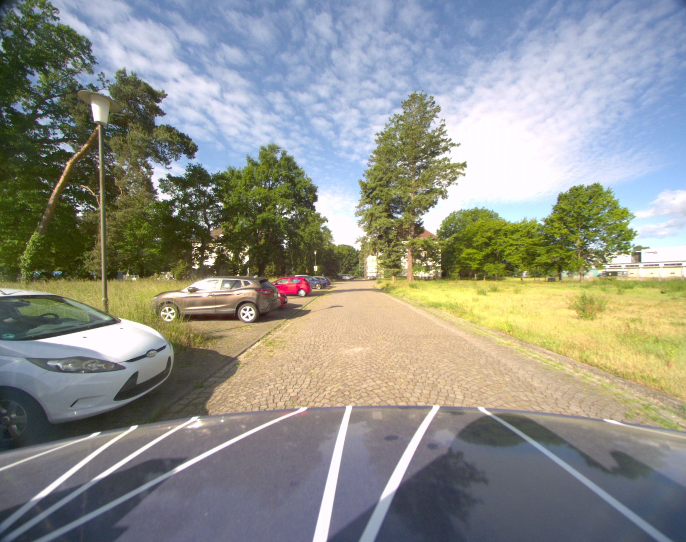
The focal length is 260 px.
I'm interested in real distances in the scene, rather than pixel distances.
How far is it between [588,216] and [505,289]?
63.1ft

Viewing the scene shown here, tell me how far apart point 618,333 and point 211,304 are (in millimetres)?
11745

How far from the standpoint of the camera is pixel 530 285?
2645 cm

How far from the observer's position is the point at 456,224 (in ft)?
201

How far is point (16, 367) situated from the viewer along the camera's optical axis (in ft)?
8.32

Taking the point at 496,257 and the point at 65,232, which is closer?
the point at 65,232

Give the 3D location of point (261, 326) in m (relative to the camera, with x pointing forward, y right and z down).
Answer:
(8.96, -2.82, 1.93)

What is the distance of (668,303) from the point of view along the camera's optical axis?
38.2ft

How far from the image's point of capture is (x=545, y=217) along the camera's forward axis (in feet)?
109

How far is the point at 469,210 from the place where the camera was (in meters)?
64.2

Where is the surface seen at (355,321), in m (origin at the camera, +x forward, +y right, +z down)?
(9.10, 0.45, 1.79)

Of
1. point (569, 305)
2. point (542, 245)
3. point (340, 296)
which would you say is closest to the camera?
point (569, 305)

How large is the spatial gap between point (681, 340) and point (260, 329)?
422 inches

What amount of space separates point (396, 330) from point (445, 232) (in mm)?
62529

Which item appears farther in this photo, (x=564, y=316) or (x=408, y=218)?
(x=408, y=218)

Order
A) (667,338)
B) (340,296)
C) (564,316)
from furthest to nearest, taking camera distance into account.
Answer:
(340,296), (564,316), (667,338)

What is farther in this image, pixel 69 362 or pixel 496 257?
pixel 496 257

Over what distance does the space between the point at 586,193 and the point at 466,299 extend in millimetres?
26022

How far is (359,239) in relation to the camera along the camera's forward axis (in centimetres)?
4617

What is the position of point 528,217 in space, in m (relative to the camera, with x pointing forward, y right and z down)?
(39.50, 28.89, -8.19)

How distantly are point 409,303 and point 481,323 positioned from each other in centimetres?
698

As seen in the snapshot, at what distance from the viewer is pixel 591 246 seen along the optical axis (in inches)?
1214

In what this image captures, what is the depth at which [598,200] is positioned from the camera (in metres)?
26.9
